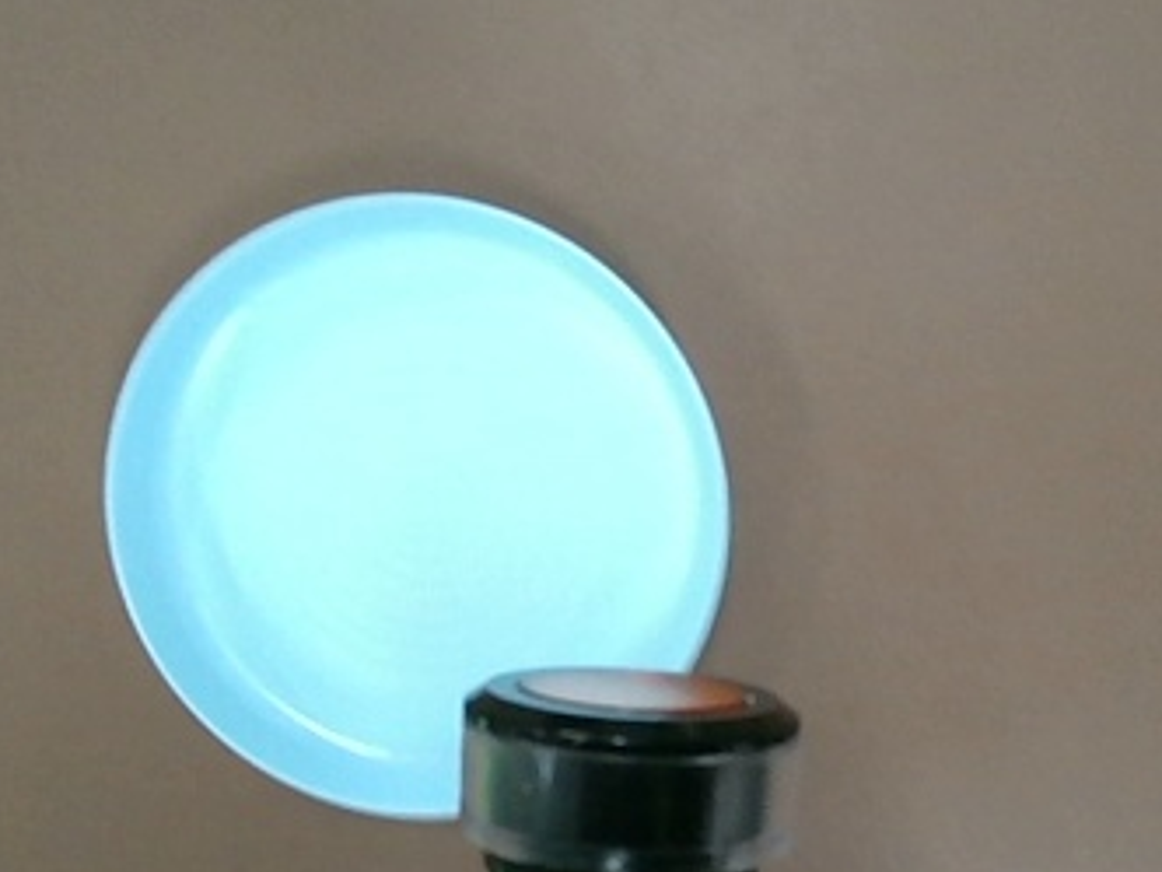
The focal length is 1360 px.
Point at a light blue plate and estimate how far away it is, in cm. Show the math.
Location: (418, 464)
Opposite edges: (152, 649), (662, 329)
Apparent span = √((662 − 152)² + (649 − 329)²) = 602 px
Actual span ≈ 18.3 cm
Depth = focal length × actual span ÷ apparent span = 1360 × 18.3 ÷ 602 = 41.3 cm
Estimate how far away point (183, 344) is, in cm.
40.2
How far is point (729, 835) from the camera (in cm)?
13.3
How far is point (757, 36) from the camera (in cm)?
39.4
